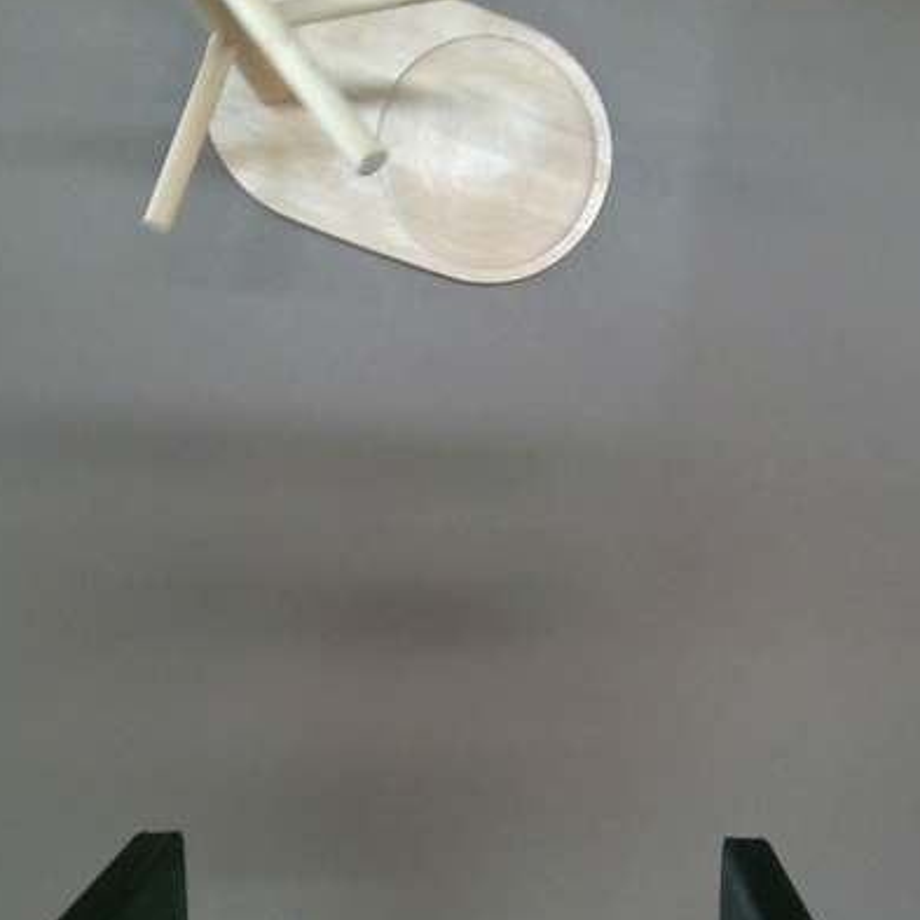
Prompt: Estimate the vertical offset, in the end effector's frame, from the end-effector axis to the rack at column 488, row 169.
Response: up by 21.5 cm

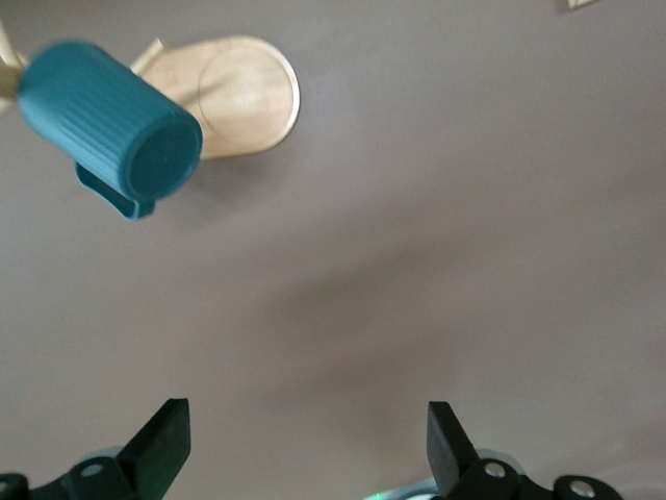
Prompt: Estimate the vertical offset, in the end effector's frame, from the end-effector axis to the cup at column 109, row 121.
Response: up by 14.3 cm

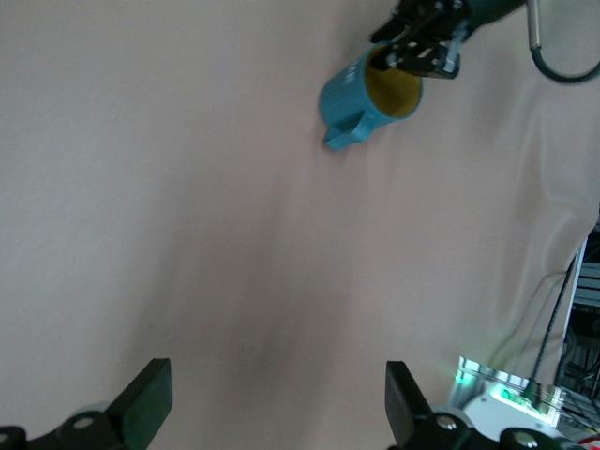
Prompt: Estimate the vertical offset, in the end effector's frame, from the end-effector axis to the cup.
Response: up by 17.6 cm

